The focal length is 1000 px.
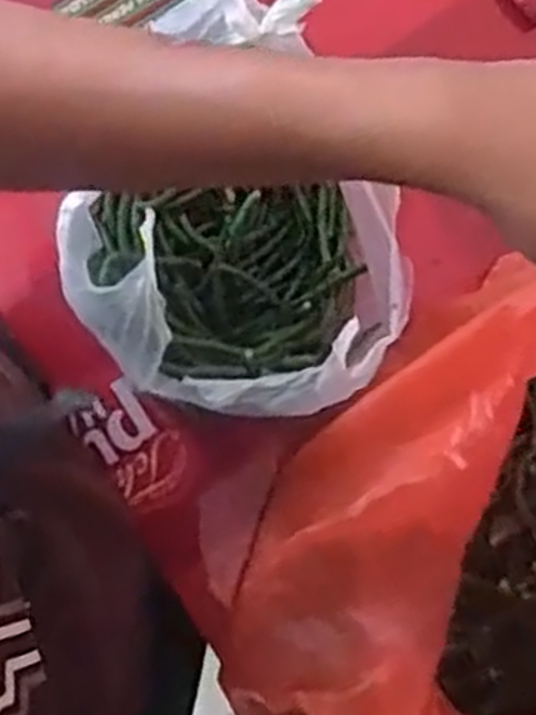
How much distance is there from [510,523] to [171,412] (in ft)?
0.830

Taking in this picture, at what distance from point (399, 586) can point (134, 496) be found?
0.263 m

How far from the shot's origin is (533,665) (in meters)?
0.595

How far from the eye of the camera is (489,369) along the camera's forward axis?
420mm

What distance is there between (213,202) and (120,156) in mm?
371

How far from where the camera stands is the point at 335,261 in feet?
2.284

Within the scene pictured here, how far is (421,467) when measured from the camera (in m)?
0.480

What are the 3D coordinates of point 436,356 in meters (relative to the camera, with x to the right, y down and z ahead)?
(0.077, -0.002, 0.464)

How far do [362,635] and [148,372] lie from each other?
0.645ft

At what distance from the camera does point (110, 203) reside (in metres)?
0.662

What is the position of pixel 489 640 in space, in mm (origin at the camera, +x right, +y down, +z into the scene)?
(128, 160, 607)

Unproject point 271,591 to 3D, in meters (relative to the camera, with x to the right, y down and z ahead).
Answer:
(0.002, 0.126, 0.578)

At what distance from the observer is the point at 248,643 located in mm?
599

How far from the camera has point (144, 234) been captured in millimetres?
639

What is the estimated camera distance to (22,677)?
0.373 metres

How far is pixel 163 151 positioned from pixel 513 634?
0.410m

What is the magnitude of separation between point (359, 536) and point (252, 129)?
1.007 feet

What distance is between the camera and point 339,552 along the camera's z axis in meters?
0.558
